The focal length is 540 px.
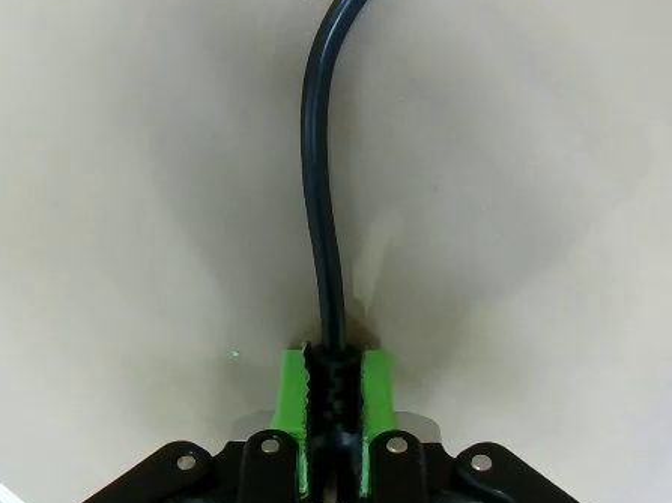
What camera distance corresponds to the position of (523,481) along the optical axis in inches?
3.60

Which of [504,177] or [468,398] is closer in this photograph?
[504,177]

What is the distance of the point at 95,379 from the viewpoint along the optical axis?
0.161m

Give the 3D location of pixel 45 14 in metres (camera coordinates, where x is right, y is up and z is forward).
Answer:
(-0.077, 0.063, 0.121)

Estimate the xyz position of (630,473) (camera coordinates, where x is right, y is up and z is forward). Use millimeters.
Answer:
(115, -87, 178)

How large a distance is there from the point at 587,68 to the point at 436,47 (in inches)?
1.63

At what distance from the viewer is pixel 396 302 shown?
0.495 feet

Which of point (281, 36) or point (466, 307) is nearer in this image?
point (281, 36)

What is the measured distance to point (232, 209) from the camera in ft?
0.462

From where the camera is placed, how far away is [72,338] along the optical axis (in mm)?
155

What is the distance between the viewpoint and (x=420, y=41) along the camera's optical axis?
0.126m

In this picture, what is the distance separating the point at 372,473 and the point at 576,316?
0.090 metres

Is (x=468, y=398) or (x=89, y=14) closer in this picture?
(x=89, y=14)

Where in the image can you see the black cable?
[323,162]

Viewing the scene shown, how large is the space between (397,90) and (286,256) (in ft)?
0.172

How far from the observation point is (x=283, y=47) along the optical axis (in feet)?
0.415

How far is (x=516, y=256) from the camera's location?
0.478 ft
